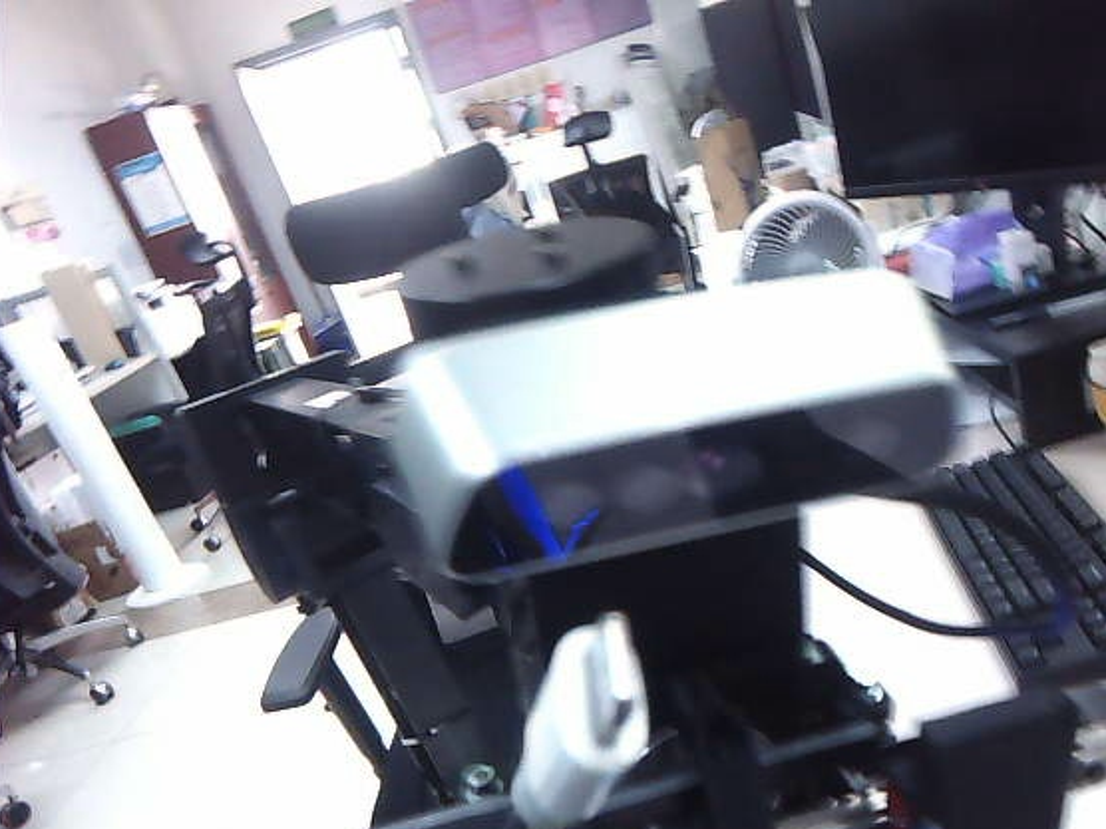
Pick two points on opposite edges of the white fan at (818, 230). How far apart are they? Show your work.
Real span ~ 17.8 cm
Opposite edges: (744, 240), (865, 224)
Apparent span = sqrt((865 - 744)**2 + (240 - 224)**2) = 122 px
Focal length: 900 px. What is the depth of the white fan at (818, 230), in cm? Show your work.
Distance = focal length * real span / apparent span = 900 * 17.8 / 122 = 131.3 cm
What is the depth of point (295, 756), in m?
2.883
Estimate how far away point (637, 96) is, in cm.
508.5
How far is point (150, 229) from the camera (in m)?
5.184
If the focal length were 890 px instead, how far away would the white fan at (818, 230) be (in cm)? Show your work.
Distance = focal length * real span / apparent span = 890 * 17.8 / 122 = 129.9 cm
